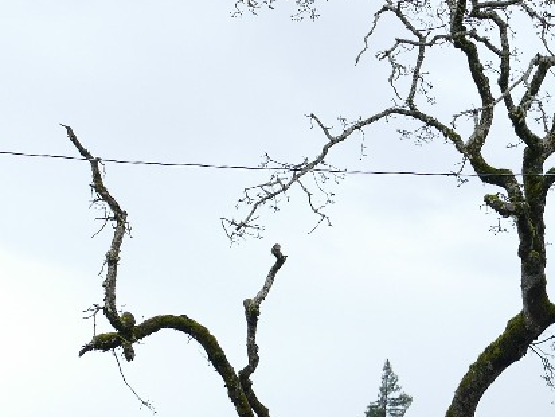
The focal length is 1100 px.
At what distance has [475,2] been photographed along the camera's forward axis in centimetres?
1379

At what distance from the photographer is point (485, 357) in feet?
44.1

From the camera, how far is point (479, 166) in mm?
14014

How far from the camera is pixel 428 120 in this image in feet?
47.6

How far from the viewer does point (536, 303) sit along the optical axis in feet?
42.6

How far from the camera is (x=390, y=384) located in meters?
75.3

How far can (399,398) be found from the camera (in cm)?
7491

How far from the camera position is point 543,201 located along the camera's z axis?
43.2ft

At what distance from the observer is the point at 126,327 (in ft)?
40.5
